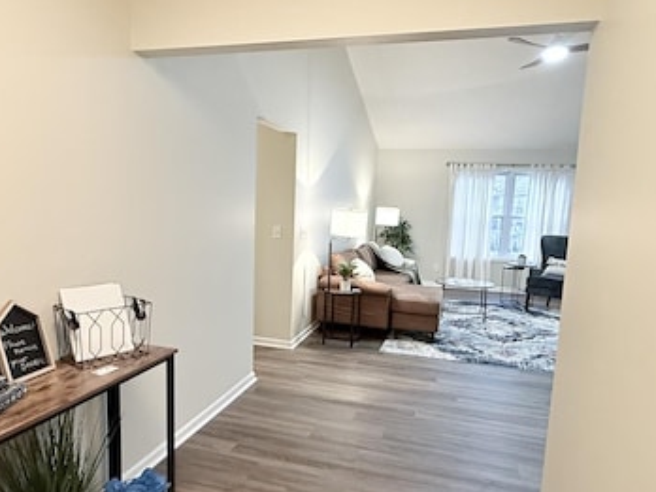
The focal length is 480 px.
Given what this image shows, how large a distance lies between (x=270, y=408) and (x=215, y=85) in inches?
85.0

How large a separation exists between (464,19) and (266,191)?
9.61 ft

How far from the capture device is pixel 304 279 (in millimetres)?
4945

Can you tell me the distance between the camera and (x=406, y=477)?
100 inches

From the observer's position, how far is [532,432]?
3144mm

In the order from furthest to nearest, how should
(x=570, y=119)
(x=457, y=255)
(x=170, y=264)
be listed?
(x=457, y=255), (x=570, y=119), (x=170, y=264)

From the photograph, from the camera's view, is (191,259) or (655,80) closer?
(655,80)

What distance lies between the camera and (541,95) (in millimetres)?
6359

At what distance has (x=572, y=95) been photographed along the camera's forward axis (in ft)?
20.6

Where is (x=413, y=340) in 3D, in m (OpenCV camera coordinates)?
(0.89, 1.02, 5.12)

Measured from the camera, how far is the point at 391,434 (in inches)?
119

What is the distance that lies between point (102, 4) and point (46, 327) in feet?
4.49

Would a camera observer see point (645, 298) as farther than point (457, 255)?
No

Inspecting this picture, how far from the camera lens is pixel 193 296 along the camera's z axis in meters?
2.80

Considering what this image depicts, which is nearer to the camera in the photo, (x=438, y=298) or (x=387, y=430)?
(x=387, y=430)

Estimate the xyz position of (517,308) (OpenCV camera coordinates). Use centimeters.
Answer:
(269, 92, 699)

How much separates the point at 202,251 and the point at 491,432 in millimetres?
2185

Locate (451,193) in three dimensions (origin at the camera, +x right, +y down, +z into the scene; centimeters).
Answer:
(202, -84, 813)

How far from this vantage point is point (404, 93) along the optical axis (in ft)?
21.8

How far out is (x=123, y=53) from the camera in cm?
217

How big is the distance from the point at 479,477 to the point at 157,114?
8.36 ft

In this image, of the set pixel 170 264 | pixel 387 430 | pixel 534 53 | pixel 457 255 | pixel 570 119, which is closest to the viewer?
pixel 170 264

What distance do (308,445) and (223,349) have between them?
877 millimetres
